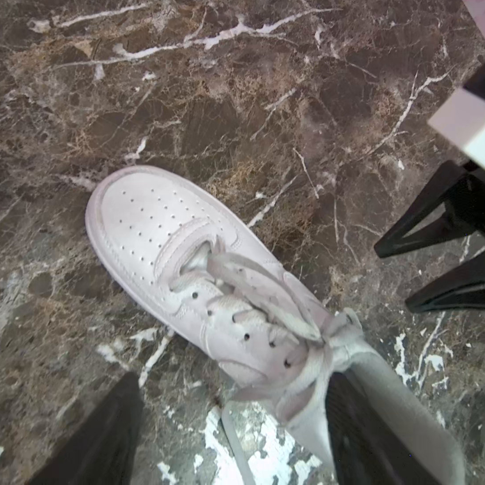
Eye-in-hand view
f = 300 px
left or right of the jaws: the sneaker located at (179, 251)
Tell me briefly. Easy: left.
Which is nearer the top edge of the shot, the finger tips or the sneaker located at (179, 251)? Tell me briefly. The sneaker located at (179, 251) is closer to the top edge than the finger tips.
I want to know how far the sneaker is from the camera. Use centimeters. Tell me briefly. 18.8 centimetres from the camera.
